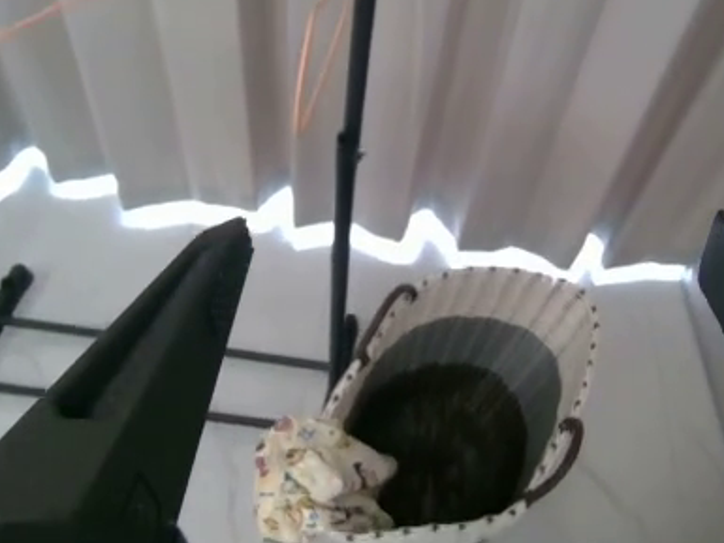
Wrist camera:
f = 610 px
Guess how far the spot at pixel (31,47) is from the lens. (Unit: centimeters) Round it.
approximately 125 centimeters
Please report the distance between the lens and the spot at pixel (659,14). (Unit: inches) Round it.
approximately 38 inches
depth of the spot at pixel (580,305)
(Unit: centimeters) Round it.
approximately 97 centimeters
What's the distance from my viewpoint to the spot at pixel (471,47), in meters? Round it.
approximately 1.08 meters
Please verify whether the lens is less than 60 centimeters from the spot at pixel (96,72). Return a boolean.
false
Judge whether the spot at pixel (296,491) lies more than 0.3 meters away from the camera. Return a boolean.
true
